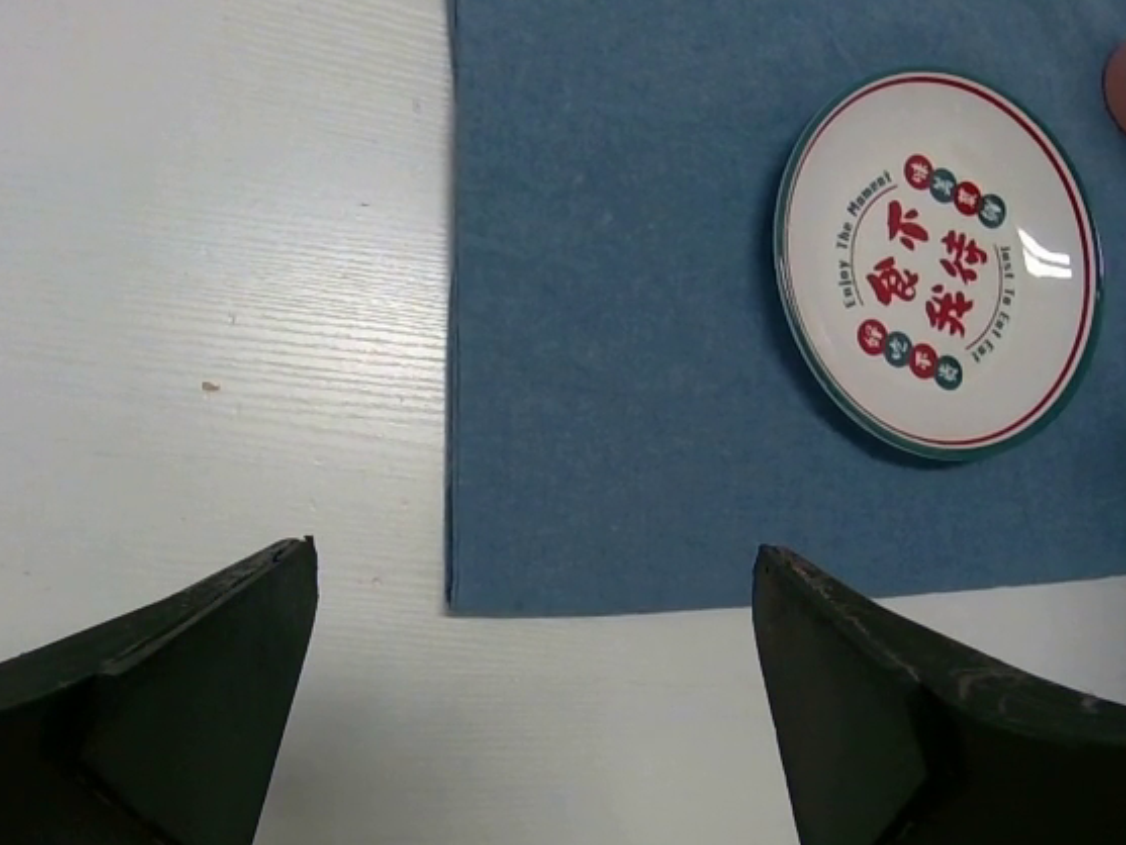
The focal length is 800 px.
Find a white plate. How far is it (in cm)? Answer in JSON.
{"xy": [941, 249], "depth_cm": 41.6}
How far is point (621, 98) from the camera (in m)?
0.372
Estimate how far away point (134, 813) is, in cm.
8.9
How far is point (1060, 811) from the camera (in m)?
0.057
